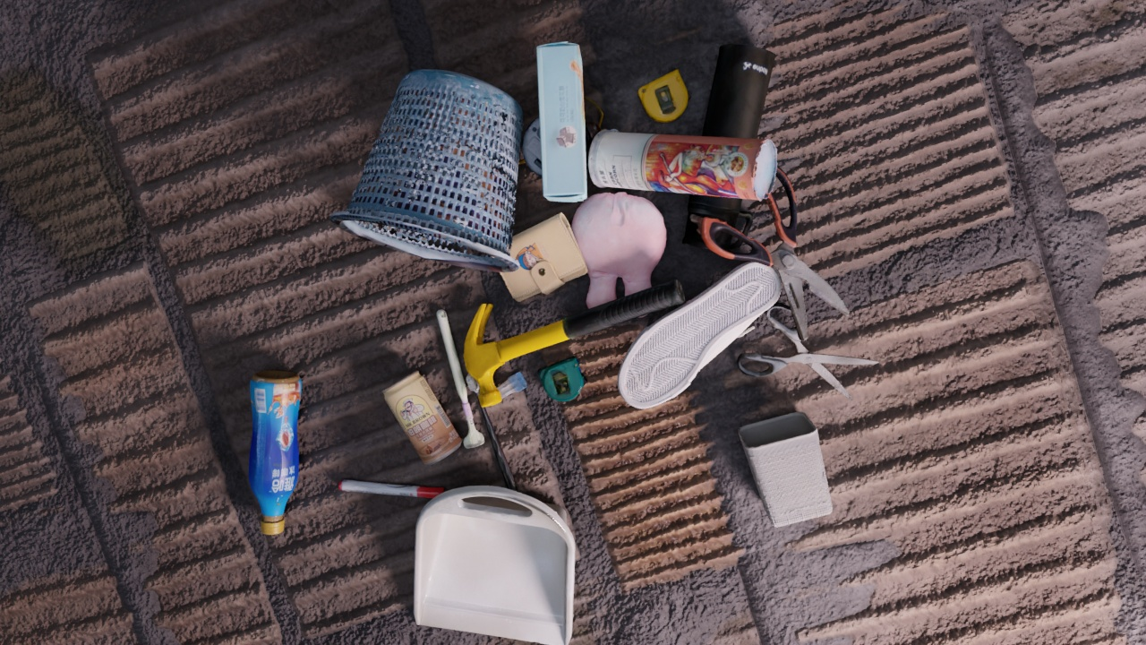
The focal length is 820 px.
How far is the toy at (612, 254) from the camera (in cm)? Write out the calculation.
Edge pixels: (605, 192), (605, 303)
Actual size across the line of sight: about 14.1 cm
Size in pixels = 303 - 192 = 111 px
Depth = focal length * actual size / size in pixels = 820 * 14.1 / 111 = 104.2 cm
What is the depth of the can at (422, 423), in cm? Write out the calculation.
Edge pixels: (400, 380), (446, 457)
Actual size across the line of sight: about 11.9 cm
Size in pixels = sqrt((446 - 400)^2 + (457 - 380)^2) = 90 px
Depth = focal length * actual size / size in pixels = 820 * 11.9 / 90 = 108.4 cm
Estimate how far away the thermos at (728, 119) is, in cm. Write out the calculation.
Edge pixels: (728, 44), (699, 244)
Actual size across the line of sight: about 25.1 cm
Size in pixels = sqrt((728 - 699)^2 + (244 - 44)^2) = 202 px
Depth = focal length * actual size / size in pixels = 820 * 25.1 / 202 = 101.9 cm
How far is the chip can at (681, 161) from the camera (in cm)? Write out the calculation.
Edge pixels: (587, 155), (776, 171)
Actual size across the line of sight: about 22.3 cm
Size in pixels = sqrt((776 - 587)^2 + (171 - 155)^2) = 190 px
Depth = focal length * actual size / size in pixels = 820 * 22.3 / 190 = 96.2 cm
